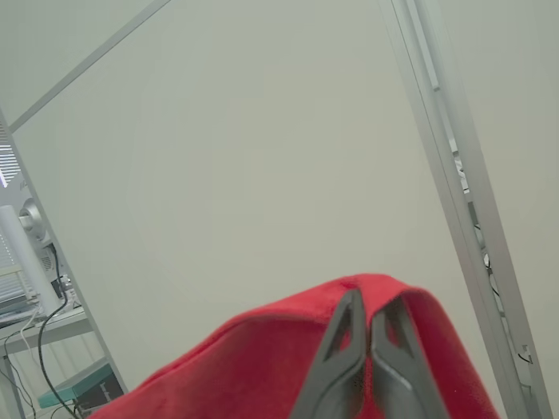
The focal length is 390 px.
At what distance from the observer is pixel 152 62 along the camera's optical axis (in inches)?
33.58

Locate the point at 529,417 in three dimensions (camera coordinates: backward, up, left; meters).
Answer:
(-0.543, -0.334, -0.392)

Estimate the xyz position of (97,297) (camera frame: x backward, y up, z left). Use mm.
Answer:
(-1076, -221, 443)

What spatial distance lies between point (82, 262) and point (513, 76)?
104.1 cm

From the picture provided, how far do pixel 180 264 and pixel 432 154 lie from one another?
0.58 meters

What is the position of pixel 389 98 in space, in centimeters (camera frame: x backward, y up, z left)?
(-59.2, 17.1, -16.7)

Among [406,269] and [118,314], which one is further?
[118,314]

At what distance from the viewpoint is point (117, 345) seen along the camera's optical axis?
3.495ft

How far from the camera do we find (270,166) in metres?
0.73

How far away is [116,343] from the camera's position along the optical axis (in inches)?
42.02

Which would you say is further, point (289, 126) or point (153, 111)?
point (153, 111)

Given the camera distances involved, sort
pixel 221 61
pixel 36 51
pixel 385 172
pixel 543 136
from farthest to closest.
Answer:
pixel 36 51 > pixel 221 61 > pixel 385 172 > pixel 543 136

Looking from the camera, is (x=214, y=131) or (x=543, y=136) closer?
(x=543, y=136)

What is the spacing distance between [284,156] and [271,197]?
82 millimetres

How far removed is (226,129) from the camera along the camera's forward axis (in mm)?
777

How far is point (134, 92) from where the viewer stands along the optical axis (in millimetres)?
896

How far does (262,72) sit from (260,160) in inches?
5.98

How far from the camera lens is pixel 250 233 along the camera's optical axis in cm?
78.4

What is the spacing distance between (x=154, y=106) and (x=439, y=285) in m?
0.66

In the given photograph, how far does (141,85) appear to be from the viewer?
879mm

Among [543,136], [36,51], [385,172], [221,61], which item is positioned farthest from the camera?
[36,51]

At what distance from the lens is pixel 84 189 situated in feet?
3.40

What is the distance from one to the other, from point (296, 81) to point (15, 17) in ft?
2.13
